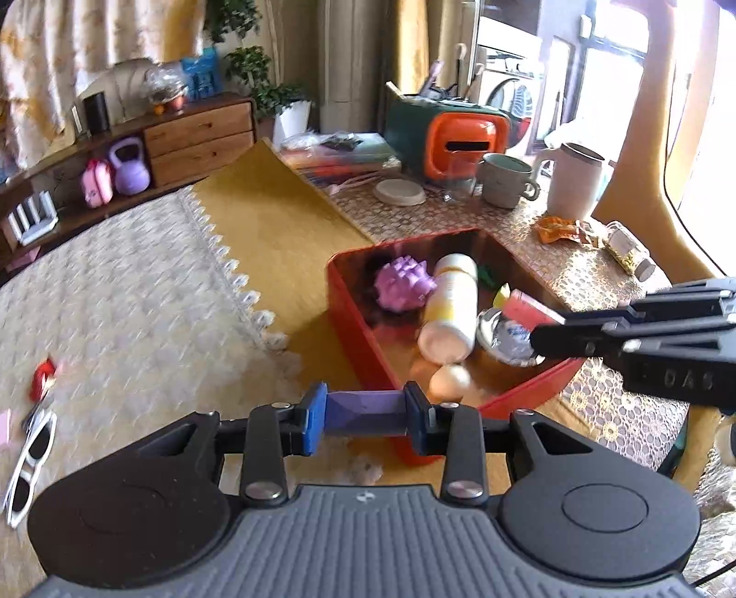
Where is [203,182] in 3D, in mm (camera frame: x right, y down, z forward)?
(-298, -228, 558)

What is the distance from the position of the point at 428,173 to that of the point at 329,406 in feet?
1.643

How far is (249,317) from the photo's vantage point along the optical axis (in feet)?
1.095

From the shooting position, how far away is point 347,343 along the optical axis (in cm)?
29.1

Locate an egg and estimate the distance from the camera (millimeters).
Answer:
(448, 380), 255 millimeters

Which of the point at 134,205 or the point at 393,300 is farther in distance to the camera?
the point at 134,205

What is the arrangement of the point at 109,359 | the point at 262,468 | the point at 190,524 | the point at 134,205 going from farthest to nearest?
the point at 134,205 → the point at 109,359 → the point at 262,468 → the point at 190,524

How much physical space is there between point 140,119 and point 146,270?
144.2cm

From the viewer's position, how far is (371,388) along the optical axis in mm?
258

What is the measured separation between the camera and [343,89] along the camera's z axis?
147.7 cm

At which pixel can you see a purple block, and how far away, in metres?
[365, 411], 0.124 metres

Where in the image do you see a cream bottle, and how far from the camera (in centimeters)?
(448,312), 27.6 centimeters

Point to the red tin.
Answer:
(349,336)

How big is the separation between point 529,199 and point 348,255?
35.8cm

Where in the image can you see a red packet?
(42, 373)

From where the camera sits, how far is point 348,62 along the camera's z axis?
136.8cm

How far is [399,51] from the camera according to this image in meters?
1.233

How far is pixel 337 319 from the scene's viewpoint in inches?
12.00

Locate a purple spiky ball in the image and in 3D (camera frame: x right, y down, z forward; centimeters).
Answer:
[402,287], at (3.3, -1.7, 30.2)

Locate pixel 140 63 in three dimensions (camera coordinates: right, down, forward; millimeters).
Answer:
(-1122, -1218, 1117)

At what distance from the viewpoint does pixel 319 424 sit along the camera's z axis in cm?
11.2

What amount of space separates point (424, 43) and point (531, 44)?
2.857 feet
